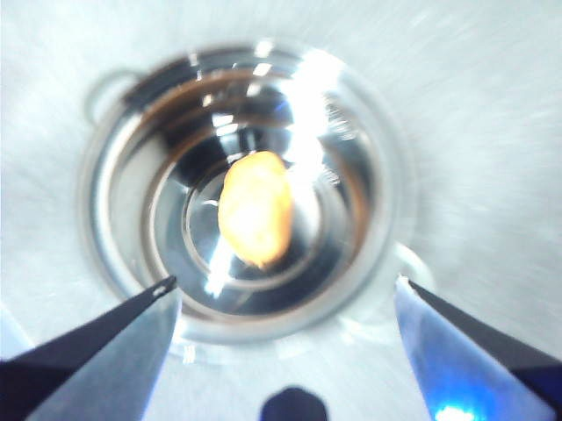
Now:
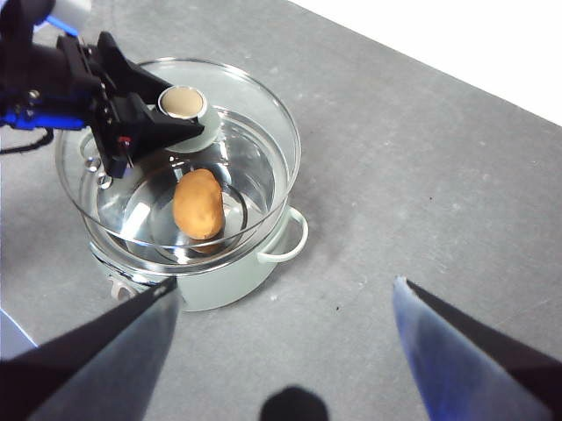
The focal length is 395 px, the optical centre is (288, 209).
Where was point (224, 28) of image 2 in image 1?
out of view
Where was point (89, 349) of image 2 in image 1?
on the gripper
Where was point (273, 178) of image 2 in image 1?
[381, 190]
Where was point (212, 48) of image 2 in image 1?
out of view
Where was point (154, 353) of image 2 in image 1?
on the gripper
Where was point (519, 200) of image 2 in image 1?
out of view
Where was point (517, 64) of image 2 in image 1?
out of view
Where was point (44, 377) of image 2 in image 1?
on the gripper
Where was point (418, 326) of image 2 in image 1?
on the gripper
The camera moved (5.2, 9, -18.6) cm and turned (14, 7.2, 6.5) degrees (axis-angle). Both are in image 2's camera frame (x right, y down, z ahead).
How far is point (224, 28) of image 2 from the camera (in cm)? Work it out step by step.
Match in image 1: out of view, so can't triangulate
Depth by eye ≈ 81.3 cm
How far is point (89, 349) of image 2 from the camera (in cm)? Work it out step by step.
Match in image 1: it moves with the camera, so can't triangulate
Depth by eye ≈ 8.2 cm
